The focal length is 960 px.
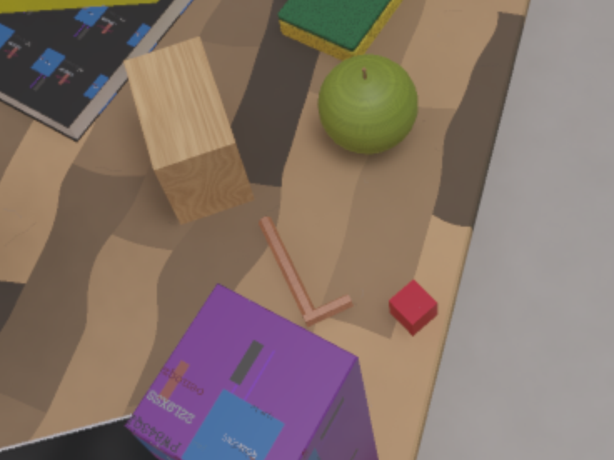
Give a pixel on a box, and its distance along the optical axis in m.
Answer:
(264,427), 0.395 m

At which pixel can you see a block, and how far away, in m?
(187, 130), 0.603 m

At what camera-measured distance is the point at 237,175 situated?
0.63 meters

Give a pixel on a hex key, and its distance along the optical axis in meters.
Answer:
[296,280], 0.626 meters

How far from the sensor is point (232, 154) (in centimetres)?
60.5

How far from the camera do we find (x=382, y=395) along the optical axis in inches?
23.46

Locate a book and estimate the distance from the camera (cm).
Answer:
(90, 44), 71.4 cm

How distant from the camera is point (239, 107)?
699 millimetres

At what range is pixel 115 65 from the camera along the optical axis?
2.303 feet

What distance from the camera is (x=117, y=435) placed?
0.59 meters
